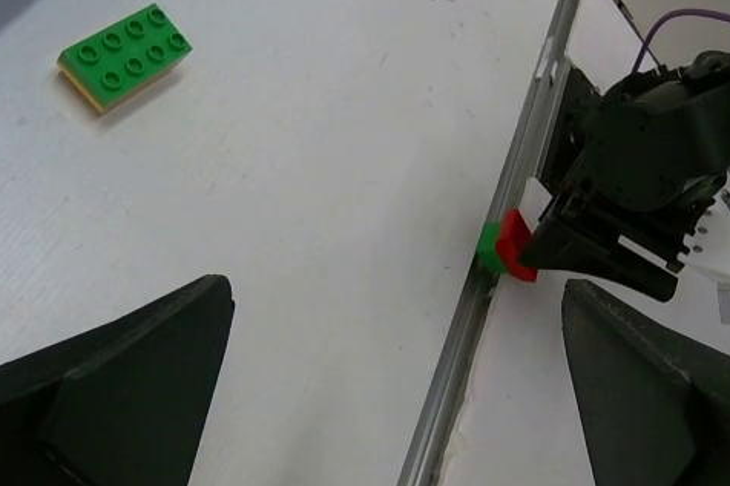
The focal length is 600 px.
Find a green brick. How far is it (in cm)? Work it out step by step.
Position in the image: (114, 63)
Edge pixels: (76, 87), (171, 24)
Span in pixels = sqrt((171 - 76)^2 + (87 - 24)^2) = 114 px
Real span: about 6.4 cm
Distance from the camera = focal length * real span / span in pixels = 600 * 6.4 / 114 = 33.7 cm
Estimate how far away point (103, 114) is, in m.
0.33
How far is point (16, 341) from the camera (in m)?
0.28
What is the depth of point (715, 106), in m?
0.29
